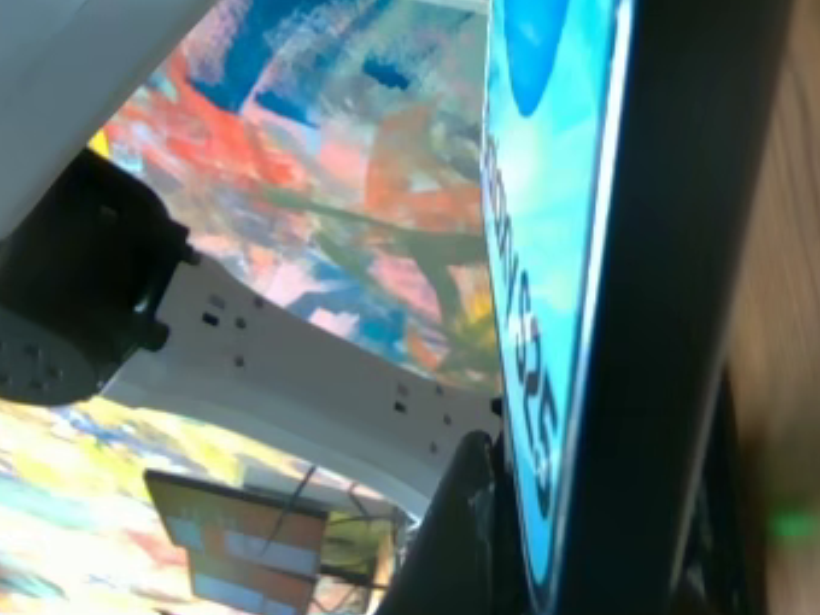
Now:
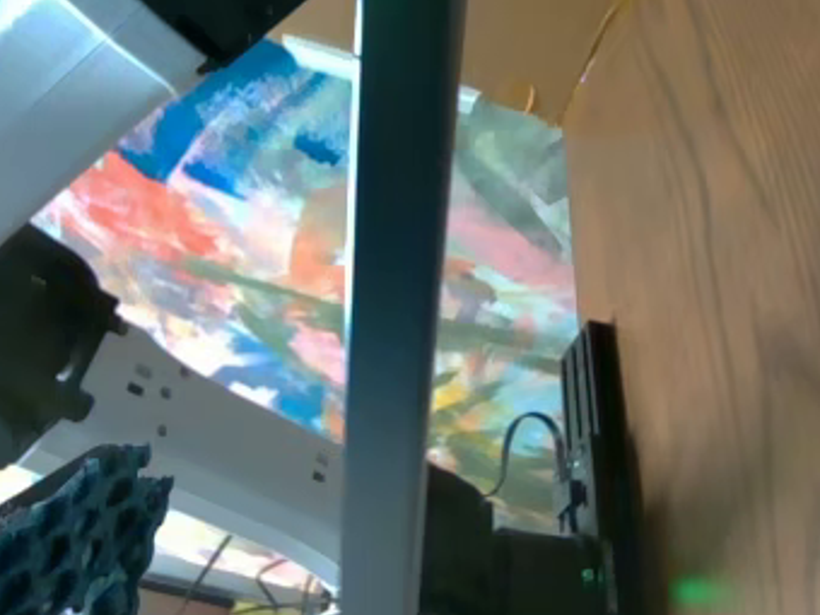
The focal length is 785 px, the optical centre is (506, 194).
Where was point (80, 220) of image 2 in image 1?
[160, 154]
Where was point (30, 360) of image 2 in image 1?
[105, 291]
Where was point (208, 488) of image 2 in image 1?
[287, 418]
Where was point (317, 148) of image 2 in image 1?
[386, 72]
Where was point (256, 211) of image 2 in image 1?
[330, 138]
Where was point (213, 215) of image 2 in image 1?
[287, 145]
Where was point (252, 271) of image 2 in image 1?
[328, 199]
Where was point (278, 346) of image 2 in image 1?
[358, 272]
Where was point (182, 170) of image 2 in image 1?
[253, 100]
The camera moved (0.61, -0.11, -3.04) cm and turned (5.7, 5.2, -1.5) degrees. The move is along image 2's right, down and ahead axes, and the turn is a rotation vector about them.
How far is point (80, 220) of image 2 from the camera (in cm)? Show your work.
Same point in image 1: (160, 154)
Lens distortion: small
Without the rotation = (160, 154) rotated by (-5.7, -5.2, 1.5) degrees = (72, 222)
Shift in x = 72 − 80 = -8 px, too small to triangulate
Estimated depth ≈ 108.1 cm
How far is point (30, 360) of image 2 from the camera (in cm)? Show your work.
Same point in image 1: (105, 291)
Lens distortion: small
Without the rotation = (105, 291) rotated by (-5.7, -5.2, 1.5) degrees = (-1, 367)
Shift in x = -1 − 30 = -31 px
Pixels from centre = -1 − 506 = -507 px
Depth = (focal length × move right − pixels from centre × move ahead) / shift = (785 × 0.61 − (-507) × (-3.04)) / (-31) = (478.85 − 1541.28) / (-31) = -1062.43 / (-31) = 34.3 cm
